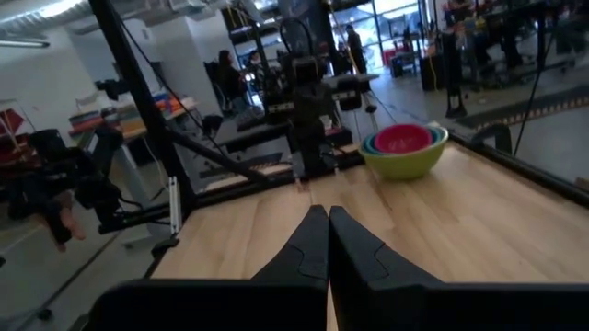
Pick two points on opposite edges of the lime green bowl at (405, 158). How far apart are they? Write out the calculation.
True span ≈ 14.8 cm
Edges: (370, 167), (443, 148)
Span in pixels = sqrt((443 - 370)^2 + (167 - 148)^2) = 75 px
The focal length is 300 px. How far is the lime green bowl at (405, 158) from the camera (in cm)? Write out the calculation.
Distance from the camera = focal length * true span / span in pixels = 300 * 14.8 / 75 = 59.2 cm
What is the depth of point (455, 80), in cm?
361.1
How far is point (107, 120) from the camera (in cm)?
211.0
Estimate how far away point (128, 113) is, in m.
2.133
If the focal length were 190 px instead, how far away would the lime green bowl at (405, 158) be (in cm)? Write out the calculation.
Distance from the camera = focal length * true span / span in pixels = 190 * 14.8 / 75 = 37.5 cm
